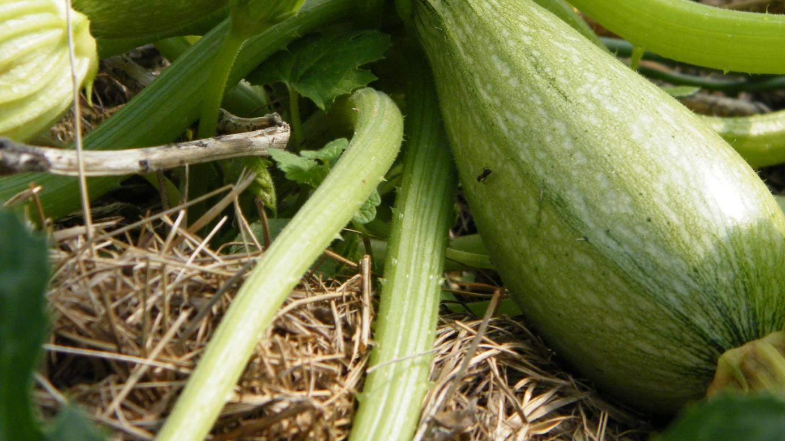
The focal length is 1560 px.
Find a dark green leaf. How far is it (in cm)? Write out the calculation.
Position in the image: (324, 65)
Endpoints: (247, 79), (387, 48)
Size in pixels = √((387 - 247)² + (79 - 48)²) = 143 px
True size ≈ 4.3 cm
Distance = focal length × true size / size in pixels = 1560 × 4.3 / 143 = 46.9 cm
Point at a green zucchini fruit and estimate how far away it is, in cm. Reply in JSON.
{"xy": [597, 190], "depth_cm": 43.2}
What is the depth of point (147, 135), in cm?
45.6
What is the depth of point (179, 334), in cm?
39.9
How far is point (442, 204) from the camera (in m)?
0.463
